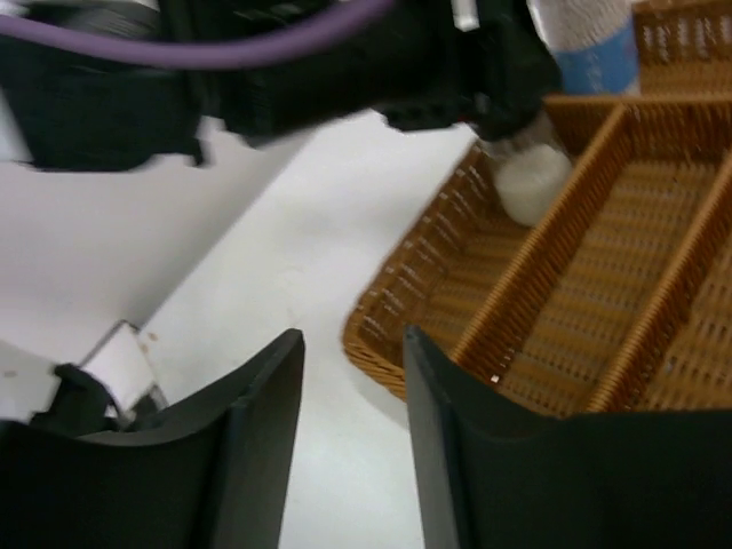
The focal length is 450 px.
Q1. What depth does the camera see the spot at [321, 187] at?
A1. Roughly 625 millimeters

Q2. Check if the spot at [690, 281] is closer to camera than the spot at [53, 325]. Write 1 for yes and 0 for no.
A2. 1

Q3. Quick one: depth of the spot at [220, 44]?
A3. Roughly 185 millimeters

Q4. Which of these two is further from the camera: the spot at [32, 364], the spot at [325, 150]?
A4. The spot at [325, 150]

